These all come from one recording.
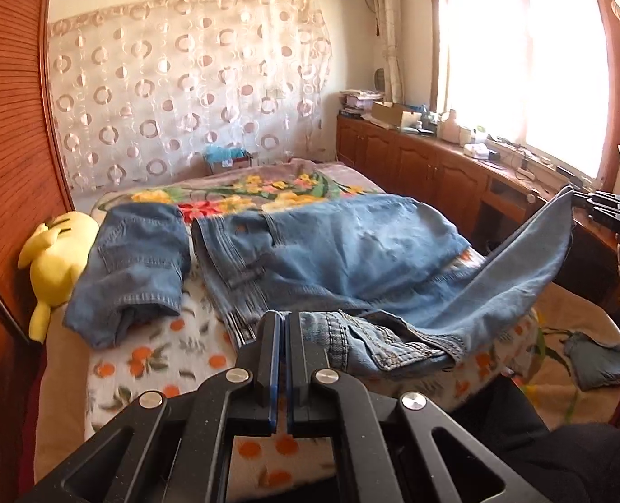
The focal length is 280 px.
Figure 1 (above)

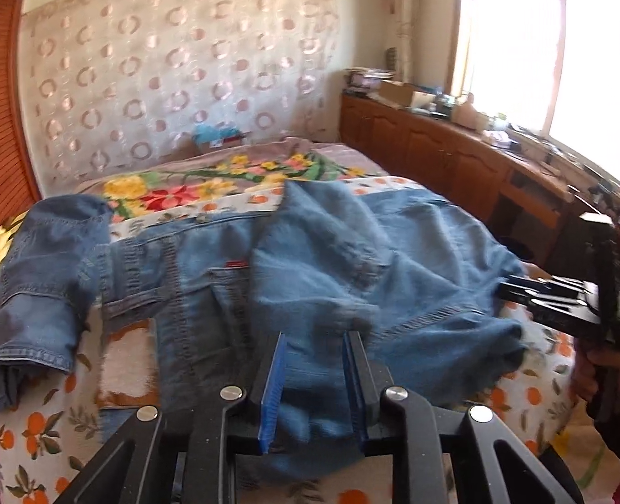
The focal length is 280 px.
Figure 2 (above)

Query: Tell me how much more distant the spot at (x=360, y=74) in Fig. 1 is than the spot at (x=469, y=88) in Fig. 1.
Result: Roughly 0.57 m farther from the camera.
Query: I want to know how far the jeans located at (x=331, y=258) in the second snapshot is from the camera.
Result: It's roughly 0.25 m from the lens.
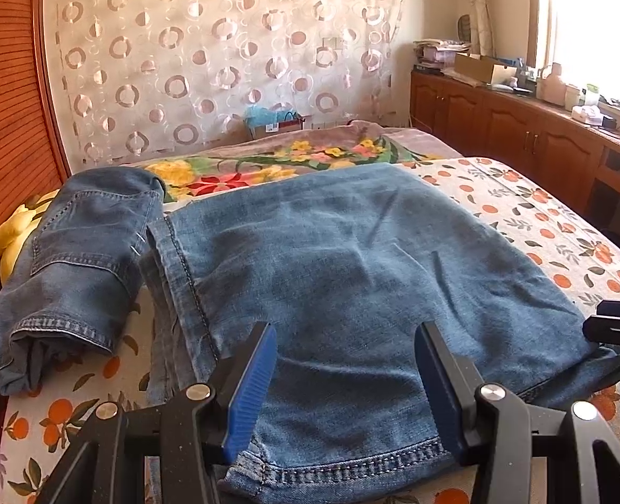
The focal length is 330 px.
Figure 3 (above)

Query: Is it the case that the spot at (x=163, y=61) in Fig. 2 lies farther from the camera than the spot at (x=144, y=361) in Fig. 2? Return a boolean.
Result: true
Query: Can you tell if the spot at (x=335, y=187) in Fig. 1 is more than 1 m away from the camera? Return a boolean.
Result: true
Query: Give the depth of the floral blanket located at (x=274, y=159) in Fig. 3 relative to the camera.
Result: Roughly 1.16 m.
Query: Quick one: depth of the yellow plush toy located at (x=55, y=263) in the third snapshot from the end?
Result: That's 0.47 m.
